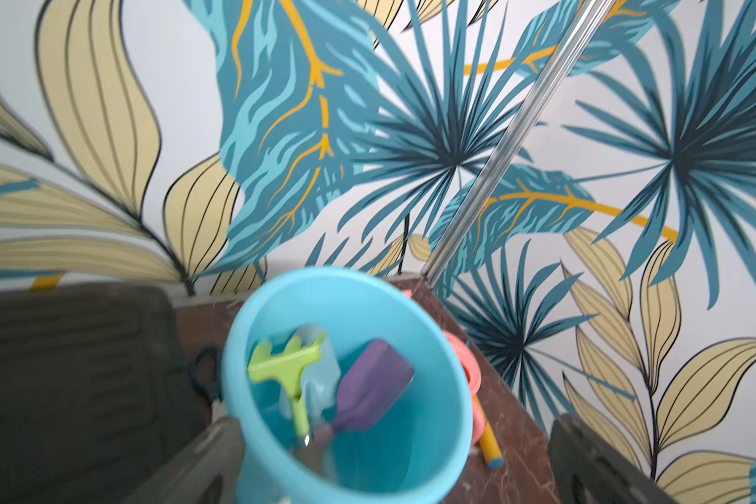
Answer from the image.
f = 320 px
How far apart are the fingertips and the bucket at (401, 463)? Answer in inches. Reply in plain English.
Answer: My estimate: 11 inches.
